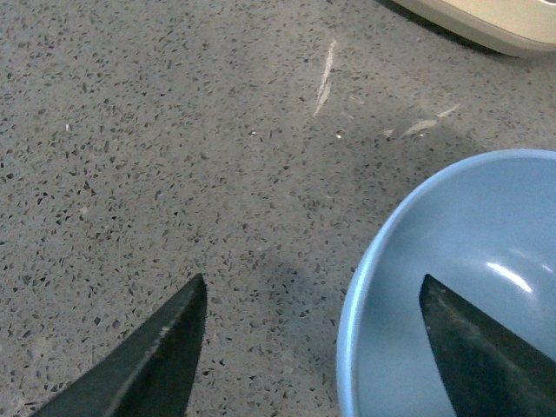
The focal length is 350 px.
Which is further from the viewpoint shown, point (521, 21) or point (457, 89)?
point (457, 89)

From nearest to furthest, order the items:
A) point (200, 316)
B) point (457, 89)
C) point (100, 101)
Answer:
point (200, 316)
point (100, 101)
point (457, 89)

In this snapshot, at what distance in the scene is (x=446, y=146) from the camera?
0.562ft

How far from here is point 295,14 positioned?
0.18 m

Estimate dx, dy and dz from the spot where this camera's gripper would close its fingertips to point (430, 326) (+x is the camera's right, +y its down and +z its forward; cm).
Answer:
(3.3, 1.0, -0.6)

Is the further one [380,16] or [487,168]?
[380,16]

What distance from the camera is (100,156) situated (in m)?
0.14

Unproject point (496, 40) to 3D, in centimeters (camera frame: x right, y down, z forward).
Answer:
(11.0, -8.7, 17.2)

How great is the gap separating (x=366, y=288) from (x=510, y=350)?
0.103 feet

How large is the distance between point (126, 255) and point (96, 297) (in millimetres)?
18

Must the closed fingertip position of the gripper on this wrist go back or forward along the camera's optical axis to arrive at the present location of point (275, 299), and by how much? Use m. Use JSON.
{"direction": "forward", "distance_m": 0.035}

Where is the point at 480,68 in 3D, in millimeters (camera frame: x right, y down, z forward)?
(113, -81, 191)

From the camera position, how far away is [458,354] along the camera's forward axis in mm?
83

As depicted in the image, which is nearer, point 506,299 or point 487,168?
point 487,168

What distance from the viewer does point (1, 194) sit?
0.13 m

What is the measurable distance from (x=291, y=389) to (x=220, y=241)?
2.44 inches

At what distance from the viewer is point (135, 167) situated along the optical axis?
0.14 meters

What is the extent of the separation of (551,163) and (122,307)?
6.03 inches

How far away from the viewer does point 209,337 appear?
0.423ft

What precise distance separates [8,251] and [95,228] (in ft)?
0.10

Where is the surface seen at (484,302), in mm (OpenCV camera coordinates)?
(87, 37, 144)

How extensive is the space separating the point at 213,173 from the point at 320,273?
0.06 metres

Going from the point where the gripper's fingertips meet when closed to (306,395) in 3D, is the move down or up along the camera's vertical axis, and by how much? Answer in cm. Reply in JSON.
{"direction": "down", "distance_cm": 4.6}

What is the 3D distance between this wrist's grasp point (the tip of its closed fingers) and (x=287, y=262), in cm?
4.1

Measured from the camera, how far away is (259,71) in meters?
0.17

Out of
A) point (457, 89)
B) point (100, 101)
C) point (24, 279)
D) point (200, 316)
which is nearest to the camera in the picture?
point (200, 316)

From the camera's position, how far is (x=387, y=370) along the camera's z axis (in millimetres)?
131
